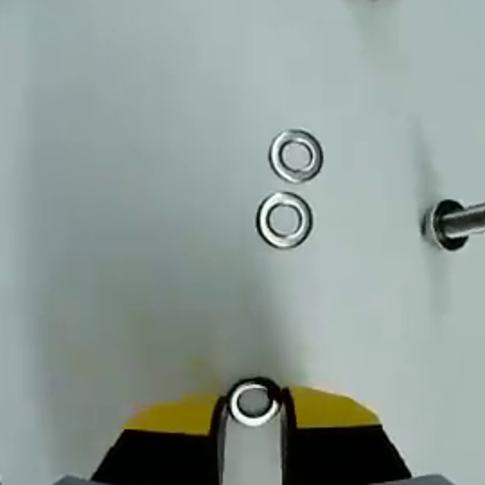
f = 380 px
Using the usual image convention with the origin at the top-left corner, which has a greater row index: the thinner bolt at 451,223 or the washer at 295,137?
the thinner bolt
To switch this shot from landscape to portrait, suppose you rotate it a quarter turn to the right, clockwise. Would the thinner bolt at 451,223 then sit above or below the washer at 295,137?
below
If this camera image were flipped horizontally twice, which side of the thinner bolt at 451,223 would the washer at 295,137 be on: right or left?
left
